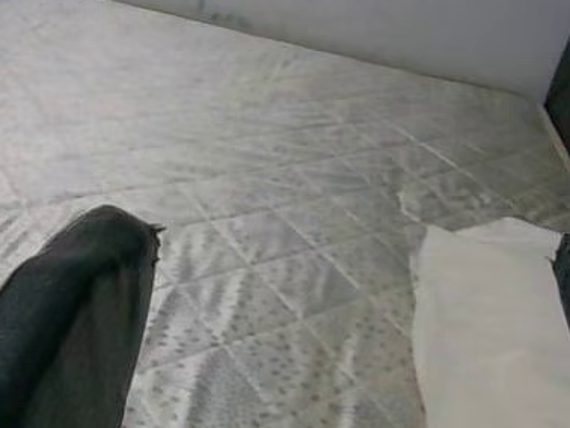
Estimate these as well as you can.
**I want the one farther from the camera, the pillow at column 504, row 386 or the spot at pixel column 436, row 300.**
The spot at pixel column 436, row 300.

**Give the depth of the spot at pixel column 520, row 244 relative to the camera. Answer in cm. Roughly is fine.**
62 cm.

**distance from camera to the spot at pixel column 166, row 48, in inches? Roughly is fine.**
47 in.

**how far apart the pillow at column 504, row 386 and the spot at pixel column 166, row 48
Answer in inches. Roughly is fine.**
37 in.

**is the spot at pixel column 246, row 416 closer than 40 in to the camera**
Yep.

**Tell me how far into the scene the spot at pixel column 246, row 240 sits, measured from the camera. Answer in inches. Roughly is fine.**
29 in.

